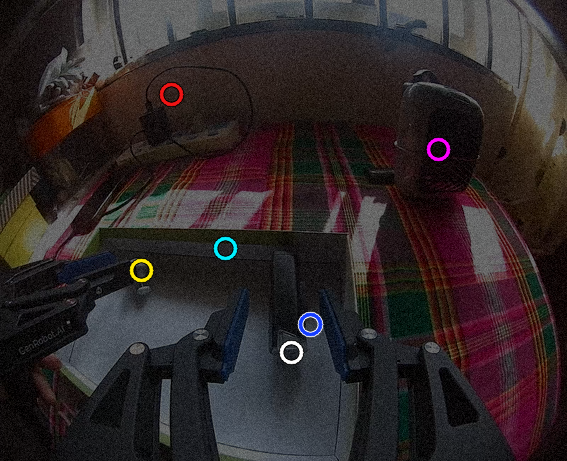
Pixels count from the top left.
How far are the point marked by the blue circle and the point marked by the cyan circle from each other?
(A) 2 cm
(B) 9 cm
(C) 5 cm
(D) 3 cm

(B) 9 cm

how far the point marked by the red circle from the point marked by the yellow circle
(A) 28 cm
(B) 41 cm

(B) 41 cm

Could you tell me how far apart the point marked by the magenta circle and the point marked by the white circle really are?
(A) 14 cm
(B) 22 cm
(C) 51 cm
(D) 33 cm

(B) 22 cm

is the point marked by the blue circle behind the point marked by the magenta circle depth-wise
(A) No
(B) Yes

(A) No

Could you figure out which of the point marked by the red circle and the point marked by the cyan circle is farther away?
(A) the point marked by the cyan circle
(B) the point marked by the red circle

(B) the point marked by the red circle

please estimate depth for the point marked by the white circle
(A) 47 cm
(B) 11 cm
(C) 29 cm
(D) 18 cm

(B) 11 cm

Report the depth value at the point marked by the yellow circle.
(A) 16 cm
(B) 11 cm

(A) 16 cm

